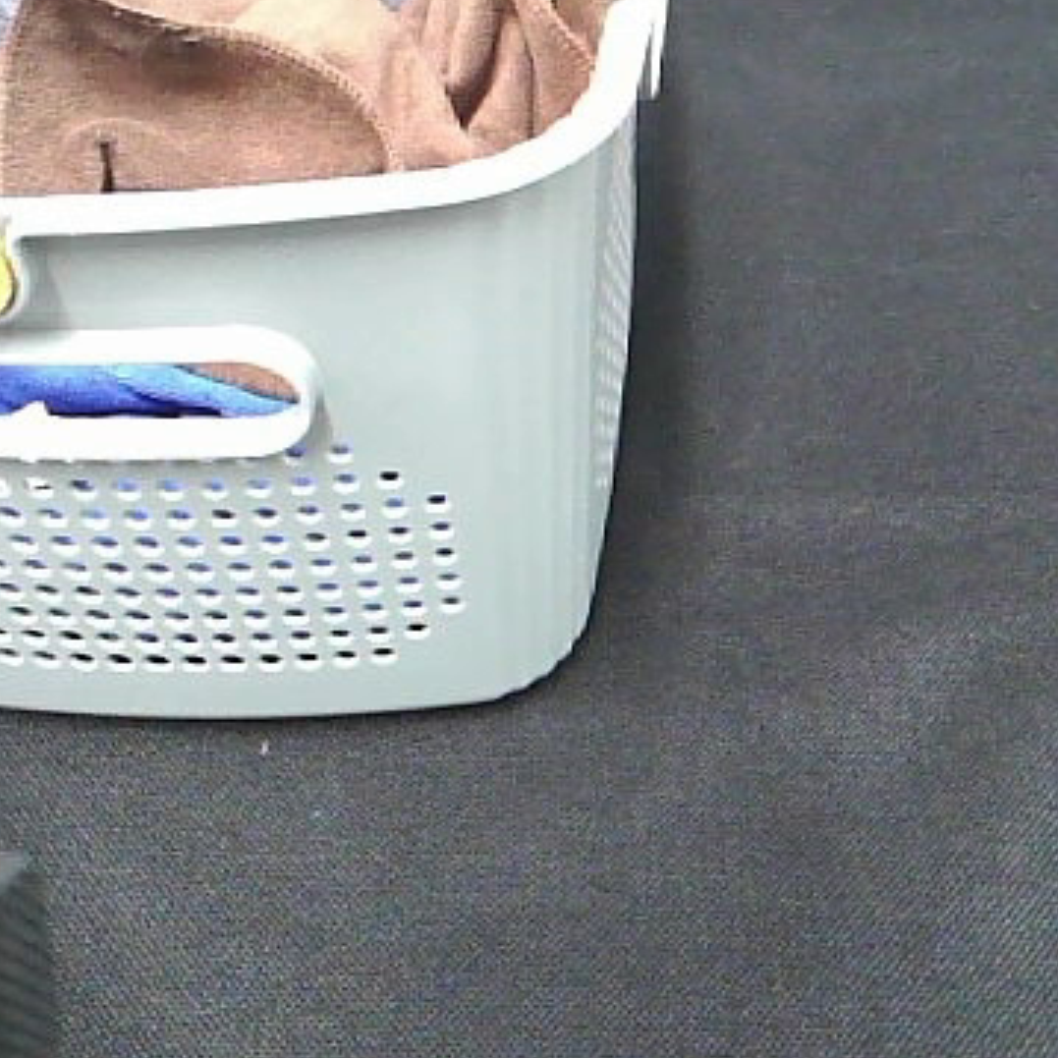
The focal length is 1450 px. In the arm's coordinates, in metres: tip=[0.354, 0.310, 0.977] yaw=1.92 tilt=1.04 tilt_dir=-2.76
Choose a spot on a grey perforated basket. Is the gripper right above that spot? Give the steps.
Grey perforated basket: pixel (240, 561)
Spot straight below the gripper: below the picture
Gap right in the picture ≈ -0.089 m
Gap up in the picture ≈ 0.176 m
Picture right, in the arm's axes = (cos(yaw), sin(yaw)) = (cos(1.92), sin(1.92)) = (-0.342, 0.940)
Picture up, in the arm's axes = (-sin(yaw), cos(yaw)) = (-0.940, -0.342)
Move = gap right × picture right + gap up × picture up = -0.089 × (-0.342, 0.940) + 0.176 × (-0.940, -0.342) = (-0.135, -0.144) m
Target = tip + move = (0.354, 0.310) + (-0.135, -0.144) = (0.219, 0.166) m
Length of the move = √((-0.135)² + (-0.144)²) = 0.197 m
Lined up (within 0.02 m)? 0.197 ≥ 0.02, so no
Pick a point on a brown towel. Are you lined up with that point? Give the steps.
Brown towel: pixel (240, 63)
Spot straight below the gripper: below the picture
Gap right in the picture ≈ -0.108 m
Gap up in the picture ≈ 0.346 m
Picture right, in the arm's axes = (cos(yaw), sin(yaw)) = (cos(1.92), sin(1.92)) = (-0.342, 0.940)
Picture up, in the arm's axes = (-sin(yaw), cos(yaw)) = (-0.940, -0.342)
Move = gap right × picture right + gap up × picture up = -0.108 × (-0.342, 0.940) + 0.346 × (-0.940, -0.342) = (-0.288, -0.220) m
Target = tip + move = (0.354, 0.310) + (-0.288, -0.220) = (0.066, 0.090) m
Length of the move = √((-0.288)² + (-0.220)²) = 0.362 m
Lined up (within 0.02 m)? 0.362 ≥ 0.02, so no
